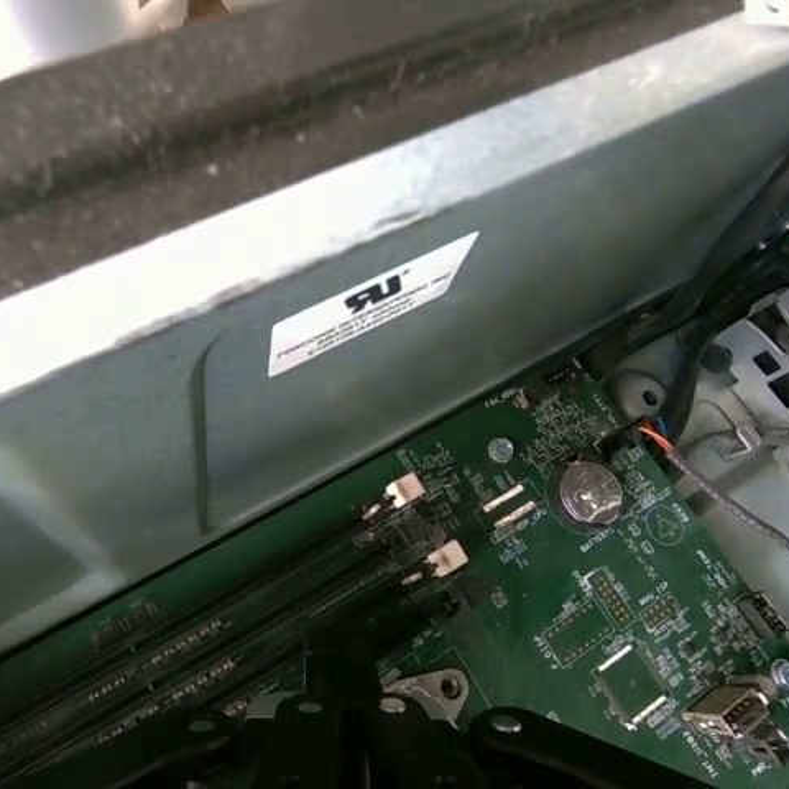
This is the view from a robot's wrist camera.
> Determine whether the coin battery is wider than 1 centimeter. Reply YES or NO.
YES
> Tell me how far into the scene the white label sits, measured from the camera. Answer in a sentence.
Looking through the camera, the white label is about 8.5 centimeters away.
